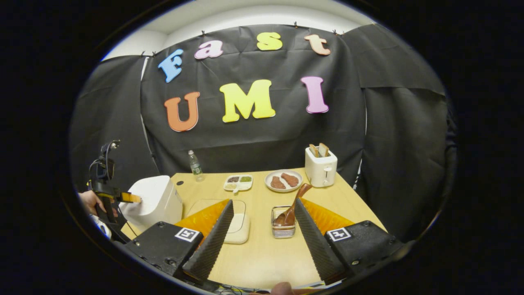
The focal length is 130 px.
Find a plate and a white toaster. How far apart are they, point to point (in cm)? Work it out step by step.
Plate: at (275, 173), depth ~ 75.4 cm
White toaster: at (321, 166), depth ~ 54.6 cm
Difference across the image ~ 20.2 cm
Depth difference = 75.4 - 54.6 = 20.8 cm
Straight-line distance = sqrt(difference across the image**2 + depth difference**2) = sqrt(20.2**2 + 20.8**2) = 29.0 cm
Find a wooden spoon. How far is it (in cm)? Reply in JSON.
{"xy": [284, 220], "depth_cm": 33.1}
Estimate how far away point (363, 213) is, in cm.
34.0
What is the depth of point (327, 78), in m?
0.747
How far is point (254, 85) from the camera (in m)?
0.800
